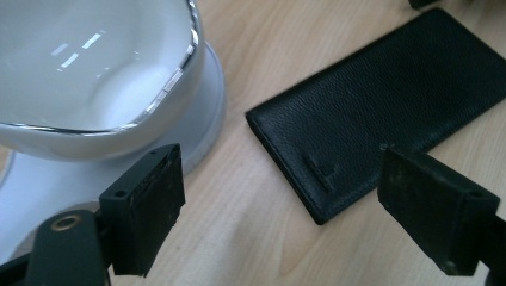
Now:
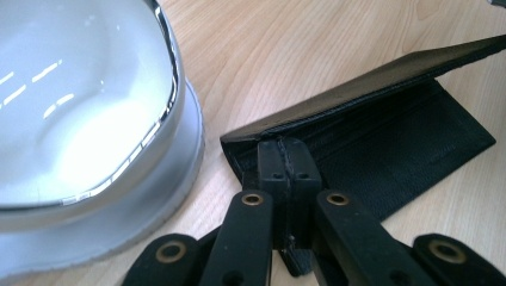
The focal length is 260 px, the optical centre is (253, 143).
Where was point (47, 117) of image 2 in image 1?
[95, 81]
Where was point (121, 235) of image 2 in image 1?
hidden
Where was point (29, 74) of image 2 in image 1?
[79, 44]
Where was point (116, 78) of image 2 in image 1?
[148, 45]
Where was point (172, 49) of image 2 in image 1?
[192, 6]
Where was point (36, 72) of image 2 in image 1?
[84, 42]
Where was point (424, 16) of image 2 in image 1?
out of view
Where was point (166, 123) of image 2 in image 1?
[189, 69]
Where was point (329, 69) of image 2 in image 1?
[345, 27]
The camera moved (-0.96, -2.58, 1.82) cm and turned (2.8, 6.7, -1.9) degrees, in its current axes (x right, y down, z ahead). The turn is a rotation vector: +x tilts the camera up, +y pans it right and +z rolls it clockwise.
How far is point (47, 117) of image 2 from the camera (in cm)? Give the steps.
In image 1: (95, 81)
Lens distortion: small
With the camera's turn undone = (95, 81) rotated by (-2.8, -6.7, 1.9) degrees = (54, 84)
Parallax in y = 84 - 117 = -33 px
Pixels from centre = 84 - 143 = -59 px
Depth = (focal length * move down - pixels from centre * move ahead) / parallax = (260 * (-2.58) - (-59) * 1.82) / (-33) = (-670.8 - (-107.38)) / (-33) = -563.42 / (-33) = 17.1 cm
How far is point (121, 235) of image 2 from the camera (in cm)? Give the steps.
In image 1: hidden, so can't triangulate
Depth ≈ 15.0 cm
